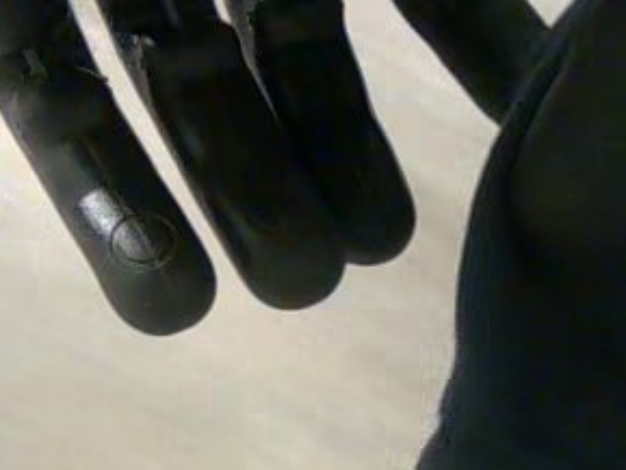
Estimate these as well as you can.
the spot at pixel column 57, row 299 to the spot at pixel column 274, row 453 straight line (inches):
8
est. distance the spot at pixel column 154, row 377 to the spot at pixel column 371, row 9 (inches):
12
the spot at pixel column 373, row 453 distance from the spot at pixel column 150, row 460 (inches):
6
